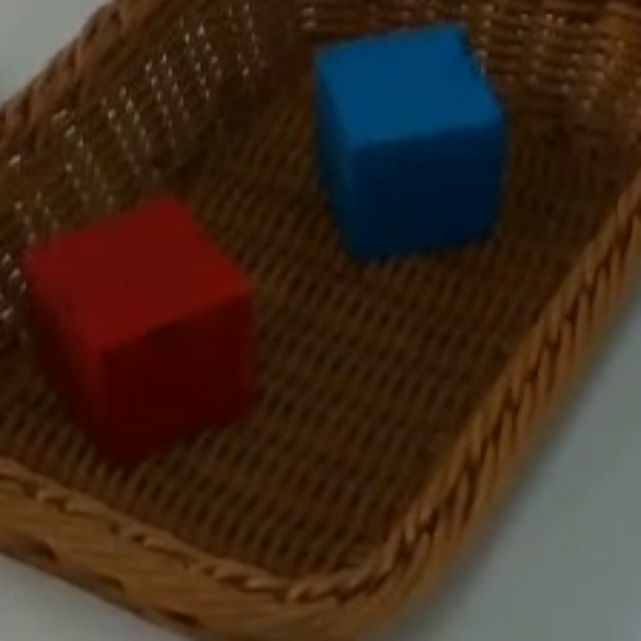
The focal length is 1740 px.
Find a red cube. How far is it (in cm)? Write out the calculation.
Location: (144, 321)
Endpoints: (102, 222), (191, 433)
Size in the image = √((191 - 102)² + (433 - 222)²) = 229 px
Real size ≈ 6.6 cm
Depth = focal length × real size / size in the image = 1740 × 6.6 / 229 = 50.1 cm
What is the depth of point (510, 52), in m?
0.61
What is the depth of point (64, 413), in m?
0.52
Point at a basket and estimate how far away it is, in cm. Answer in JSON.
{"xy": [133, 568], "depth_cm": 42.4}
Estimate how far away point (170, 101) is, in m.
0.58
